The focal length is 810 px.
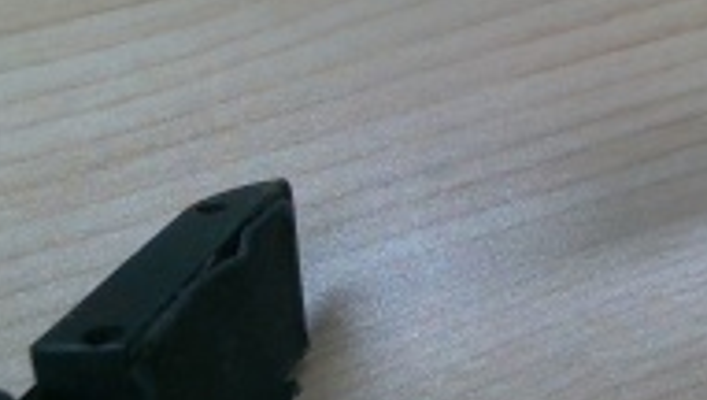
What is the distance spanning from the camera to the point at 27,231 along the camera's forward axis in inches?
4.87

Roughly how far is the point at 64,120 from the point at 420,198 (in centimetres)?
5.6

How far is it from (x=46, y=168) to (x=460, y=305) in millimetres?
64

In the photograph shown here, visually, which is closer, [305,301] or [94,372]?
[94,372]

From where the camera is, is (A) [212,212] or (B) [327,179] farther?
(B) [327,179]

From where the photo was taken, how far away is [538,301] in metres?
0.10

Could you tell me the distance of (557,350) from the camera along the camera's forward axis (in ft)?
0.33

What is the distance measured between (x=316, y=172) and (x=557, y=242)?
0.04 metres

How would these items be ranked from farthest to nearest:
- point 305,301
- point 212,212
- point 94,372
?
point 305,301 → point 212,212 → point 94,372

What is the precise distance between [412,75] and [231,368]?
0.06m

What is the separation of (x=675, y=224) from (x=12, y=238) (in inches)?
3.62

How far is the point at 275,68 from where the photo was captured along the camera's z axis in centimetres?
13.0

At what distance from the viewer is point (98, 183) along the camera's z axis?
0.12 m

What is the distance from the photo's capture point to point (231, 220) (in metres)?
0.08

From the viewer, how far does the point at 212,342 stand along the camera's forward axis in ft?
0.24

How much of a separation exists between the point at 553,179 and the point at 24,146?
0.08 m

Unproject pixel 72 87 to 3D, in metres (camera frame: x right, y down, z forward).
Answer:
(-0.042, -0.017, 0.135)

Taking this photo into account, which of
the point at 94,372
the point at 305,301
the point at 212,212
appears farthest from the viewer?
the point at 305,301

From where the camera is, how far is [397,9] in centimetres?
13.1

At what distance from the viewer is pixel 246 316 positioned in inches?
3.18

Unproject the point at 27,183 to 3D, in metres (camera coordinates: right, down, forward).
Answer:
(-0.045, -0.003, 0.128)

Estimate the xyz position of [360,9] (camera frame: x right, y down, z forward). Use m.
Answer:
(0.002, -0.031, 0.132)
